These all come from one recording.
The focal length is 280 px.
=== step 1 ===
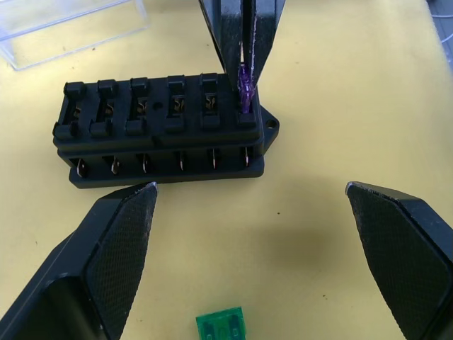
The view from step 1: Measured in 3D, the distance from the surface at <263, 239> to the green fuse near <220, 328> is 0.037 metres.
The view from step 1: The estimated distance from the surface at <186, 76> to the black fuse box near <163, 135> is 0.032 metres.
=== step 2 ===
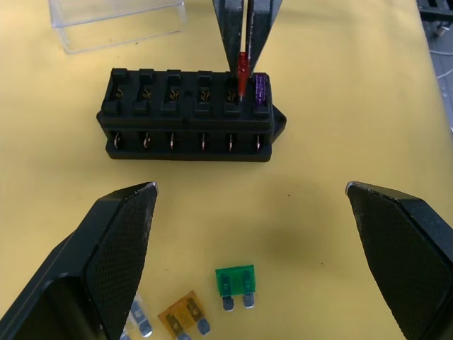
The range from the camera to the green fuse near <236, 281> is 0.122 metres.
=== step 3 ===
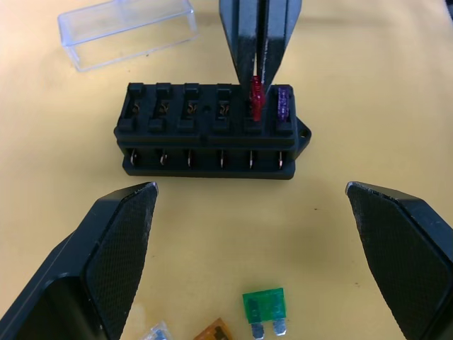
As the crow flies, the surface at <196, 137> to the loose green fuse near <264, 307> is 0.077 metres.
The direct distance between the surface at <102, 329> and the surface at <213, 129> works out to 0.087 metres.
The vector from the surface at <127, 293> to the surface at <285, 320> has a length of 0.069 metres.
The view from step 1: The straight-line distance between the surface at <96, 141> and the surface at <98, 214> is 0.053 metres.
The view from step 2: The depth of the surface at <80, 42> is 0.188 metres.
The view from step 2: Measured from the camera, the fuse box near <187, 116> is 0.135 metres away.
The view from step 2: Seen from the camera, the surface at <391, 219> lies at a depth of 0.075 metres.
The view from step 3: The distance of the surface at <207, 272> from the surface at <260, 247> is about 0.026 metres.
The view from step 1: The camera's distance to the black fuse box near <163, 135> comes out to 0.113 metres.
